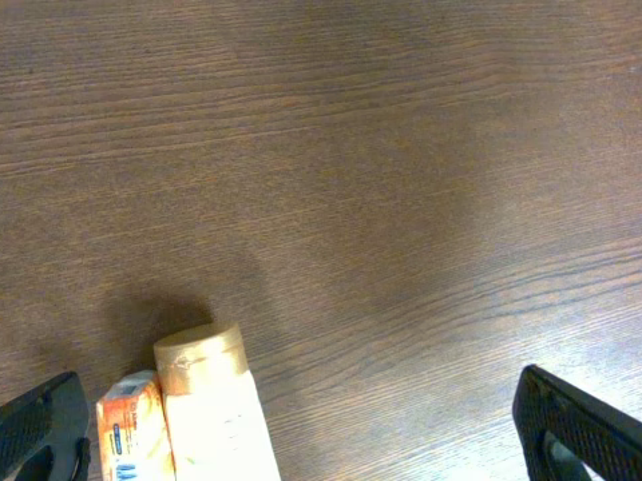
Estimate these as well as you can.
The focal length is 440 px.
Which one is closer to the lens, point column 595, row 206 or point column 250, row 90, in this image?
point column 250, row 90
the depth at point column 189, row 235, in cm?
26.3
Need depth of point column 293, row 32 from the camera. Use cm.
28.9
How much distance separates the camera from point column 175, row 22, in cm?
26.9
